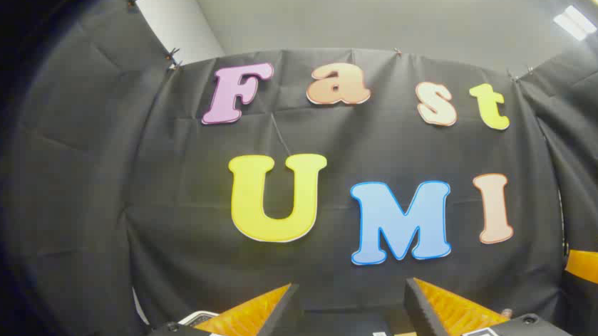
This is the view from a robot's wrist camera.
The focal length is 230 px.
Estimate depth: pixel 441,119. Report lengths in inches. 30.1 inches from the camera.
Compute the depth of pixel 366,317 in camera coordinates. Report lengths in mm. Roughly 490 millimeters.
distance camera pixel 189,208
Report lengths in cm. Approximately 78.0 centimeters.
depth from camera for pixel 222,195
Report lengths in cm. Depth: 79.3 centimeters.
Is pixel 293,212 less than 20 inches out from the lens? no
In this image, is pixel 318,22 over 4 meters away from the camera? no
